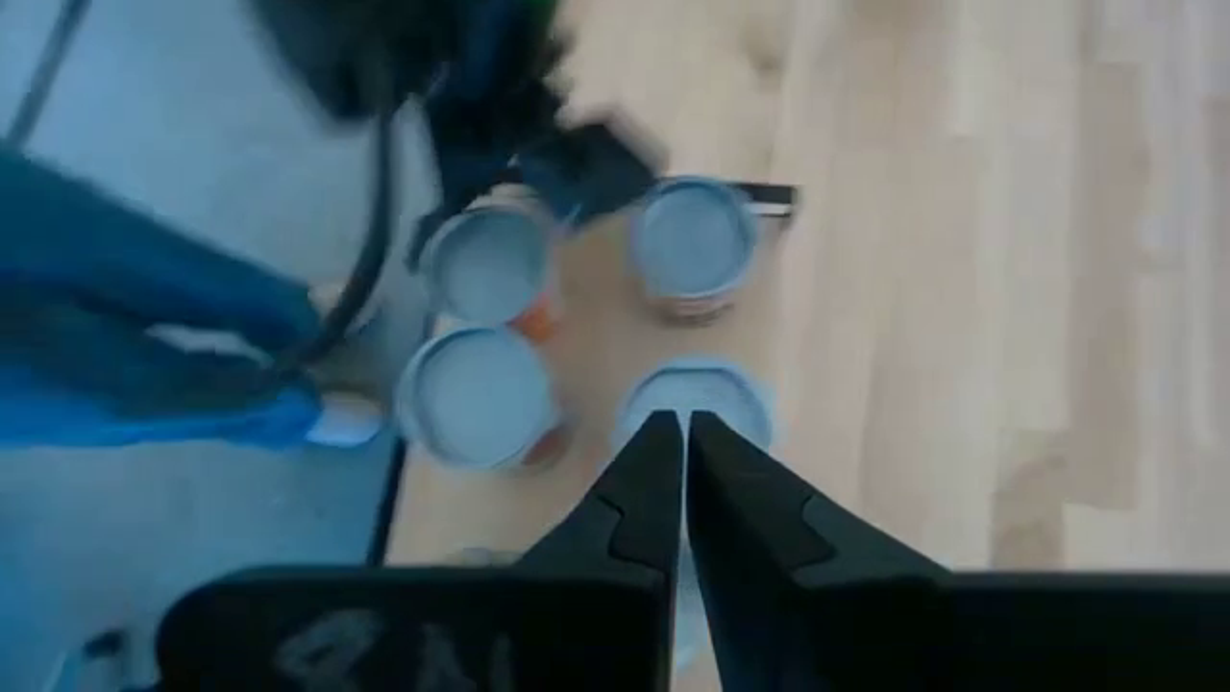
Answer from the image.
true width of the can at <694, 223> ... 6 centimeters
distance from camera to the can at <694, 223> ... 31 centimeters
